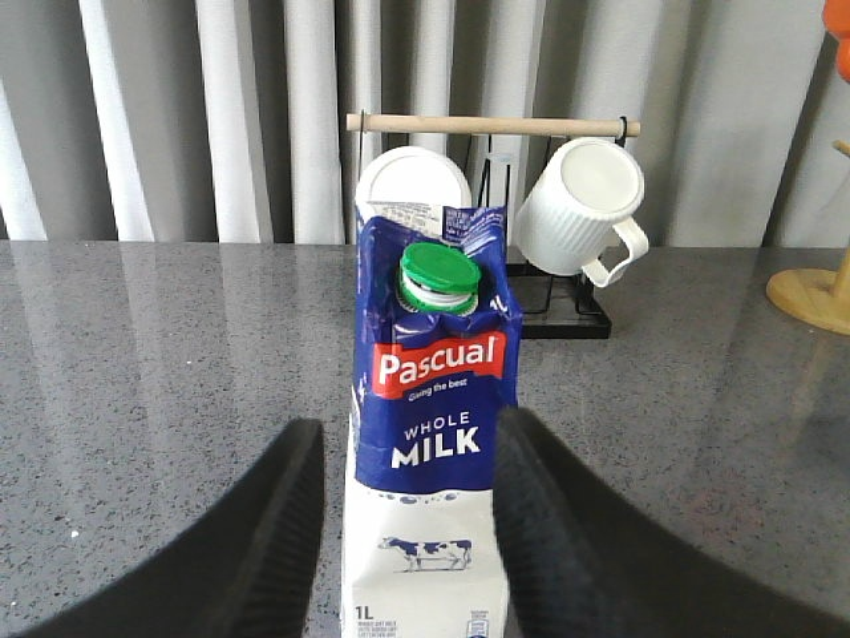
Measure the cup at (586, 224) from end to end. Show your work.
True span ≈ 11.6 cm
Edges: (556, 274), (630, 154)
Span in the image = √((630 - 556)² + (274 - 154)²) = 141 px
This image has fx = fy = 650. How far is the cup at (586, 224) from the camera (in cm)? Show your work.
Depth = focal length · true span / span in the image = 650 · 11.6 / 141 = 53.5 cm
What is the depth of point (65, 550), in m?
0.348
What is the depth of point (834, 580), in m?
0.358
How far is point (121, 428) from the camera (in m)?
0.436
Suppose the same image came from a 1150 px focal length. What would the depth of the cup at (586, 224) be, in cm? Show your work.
Depth = focal length · true span / span in the image = 1150 · 11.6 / 141 = 94.6 cm
